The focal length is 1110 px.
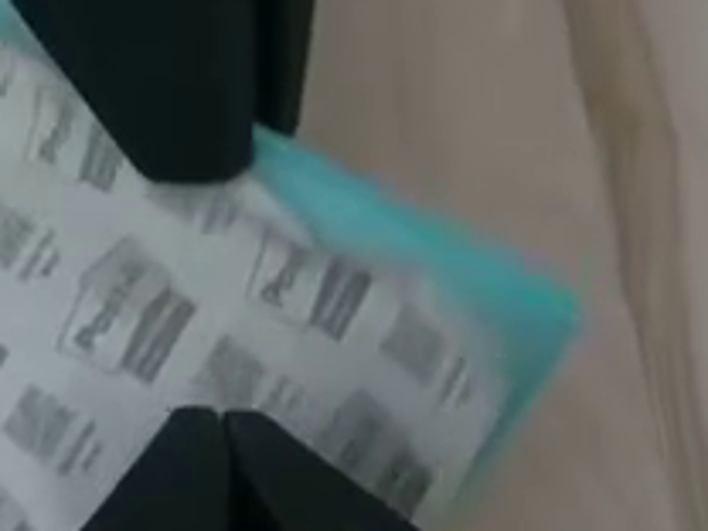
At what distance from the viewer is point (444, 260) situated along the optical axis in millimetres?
109

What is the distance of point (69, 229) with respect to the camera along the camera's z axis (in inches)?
4.25

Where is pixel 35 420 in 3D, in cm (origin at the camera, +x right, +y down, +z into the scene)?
(-3.2, 1.5, 10.6)

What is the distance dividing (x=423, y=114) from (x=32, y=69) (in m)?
0.059

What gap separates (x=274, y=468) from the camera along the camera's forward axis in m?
0.091

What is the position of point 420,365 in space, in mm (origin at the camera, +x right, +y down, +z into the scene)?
(6, 10, 109)

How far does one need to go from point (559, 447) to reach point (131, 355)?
0.187 ft

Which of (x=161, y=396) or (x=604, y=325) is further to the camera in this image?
(x=604, y=325)

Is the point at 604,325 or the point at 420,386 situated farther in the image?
the point at 604,325

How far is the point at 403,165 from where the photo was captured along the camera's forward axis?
149 mm

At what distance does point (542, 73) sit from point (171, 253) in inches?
2.64

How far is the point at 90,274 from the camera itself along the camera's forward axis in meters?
0.108

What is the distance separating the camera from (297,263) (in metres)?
0.108

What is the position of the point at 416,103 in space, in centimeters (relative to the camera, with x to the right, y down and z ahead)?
(0.8, -2.2, 15.2)

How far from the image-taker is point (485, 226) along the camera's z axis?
147 mm

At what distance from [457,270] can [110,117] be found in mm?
36

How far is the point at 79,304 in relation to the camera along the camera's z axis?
0.352 ft

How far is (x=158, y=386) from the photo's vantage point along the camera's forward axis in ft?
0.351

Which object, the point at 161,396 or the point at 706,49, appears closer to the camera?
the point at 161,396

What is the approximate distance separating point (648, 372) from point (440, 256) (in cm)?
4.5
